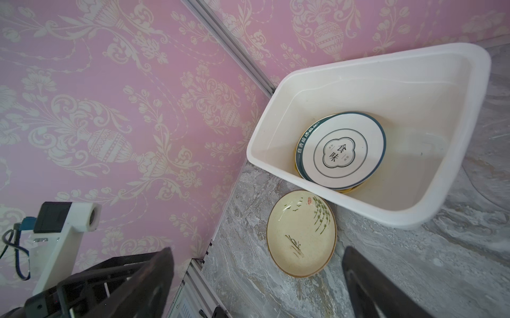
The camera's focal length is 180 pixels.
1. How far is the white plastic bin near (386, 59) laterally from where the fingertips are in centimetres?
Right: 20.5 centimeters
2. Determine the axial distance between the fingertips and the white plastic bin. I need it in centimetres.
About 24.6 centimeters
3. From the gripper's perspective, how far above or below its aim is the white plastic bin in centimetres?
Up: 8.7 centimeters
